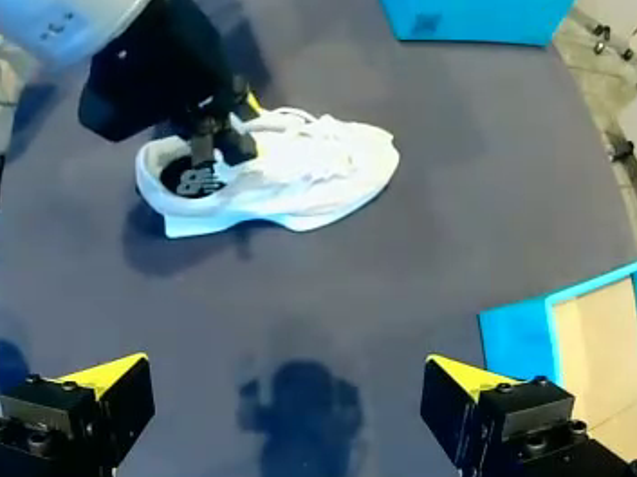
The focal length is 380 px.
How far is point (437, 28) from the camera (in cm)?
48.9
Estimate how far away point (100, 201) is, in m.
0.46
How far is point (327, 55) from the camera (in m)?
0.51
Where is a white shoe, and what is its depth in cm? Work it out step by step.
Pixel: (318, 168)
Edges: (264, 113), (270, 220)
Apparent span = √((270 − 264)² + (220 − 113)²) = 107 px
Physical span ≈ 11.2 cm
Depth = focal length × physical span ÷ apparent span = 380 × 11.2 ÷ 107 = 39.8 cm
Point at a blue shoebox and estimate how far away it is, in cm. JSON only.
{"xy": [518, 6], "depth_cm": 43.2}
